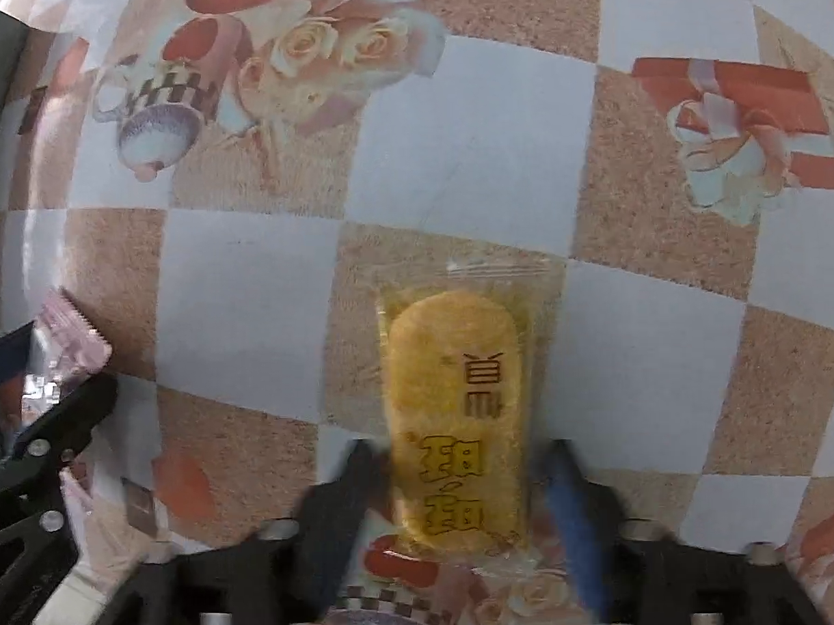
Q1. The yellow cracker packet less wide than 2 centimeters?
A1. No.

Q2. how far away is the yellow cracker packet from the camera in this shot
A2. 10.7 centimeters.

